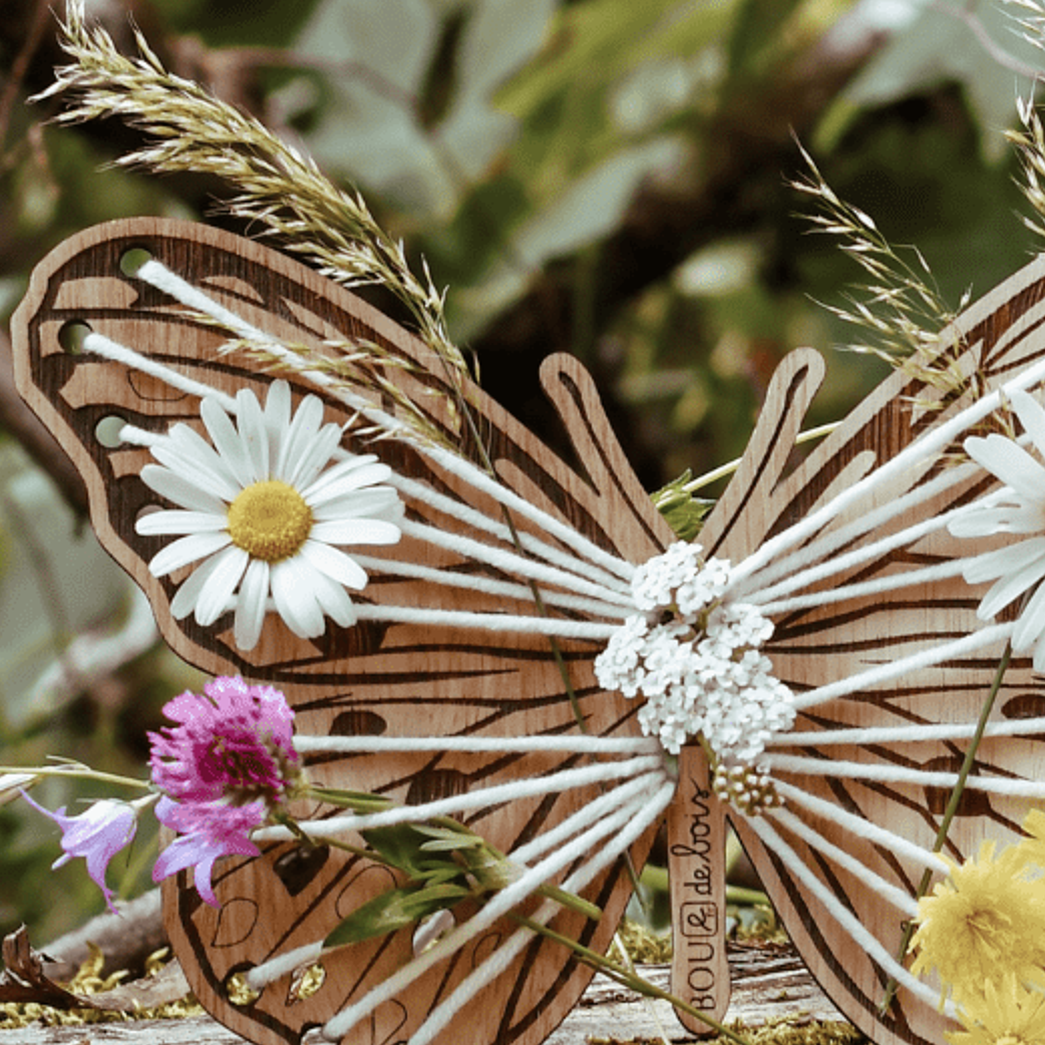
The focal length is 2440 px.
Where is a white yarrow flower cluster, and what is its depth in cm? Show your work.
Location: (697, 662)
Edges: (646, 560), (753, 763)
Size in the image = √((753 - 646)² + (763 - 560)²) = 229 px
Actual size ≈ 2.9 cm
Distance from the camera = focal length · actual size / size in the image = 2440 · 2.9 / 229 = 30.9 cm
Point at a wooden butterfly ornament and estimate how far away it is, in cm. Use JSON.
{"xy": [642, 636], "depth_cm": 31.0}
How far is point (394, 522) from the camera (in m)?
0.31
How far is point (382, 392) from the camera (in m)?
0.32
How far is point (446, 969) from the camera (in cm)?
31.0
